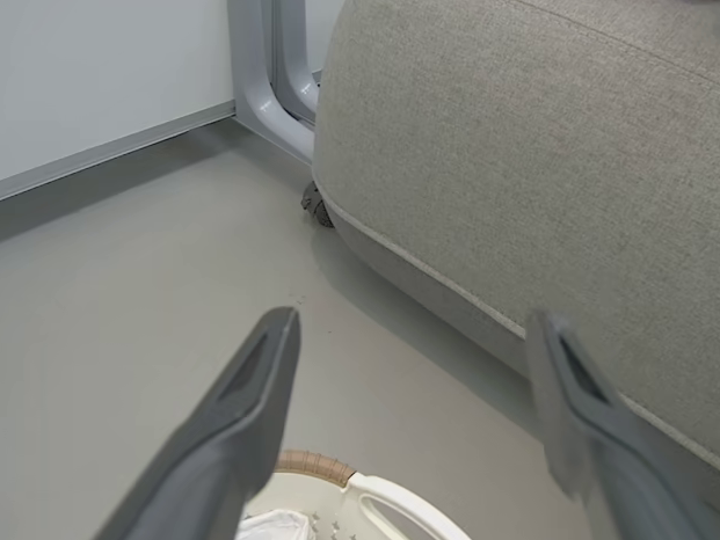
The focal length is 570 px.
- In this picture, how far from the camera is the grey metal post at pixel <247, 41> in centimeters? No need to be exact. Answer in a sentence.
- As far as I can tell, the grey metal post at pixel <247, 41> is 66 cm from the camera.
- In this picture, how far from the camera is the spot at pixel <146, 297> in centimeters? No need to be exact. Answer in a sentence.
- As far as I can tell, the spot at pixel <146, 297> is 57 cm from the camera.
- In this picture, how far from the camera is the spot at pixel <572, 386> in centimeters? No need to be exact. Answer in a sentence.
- As far as I can tell, the spot at pixel <572, 386> is 8 cm from the camera.
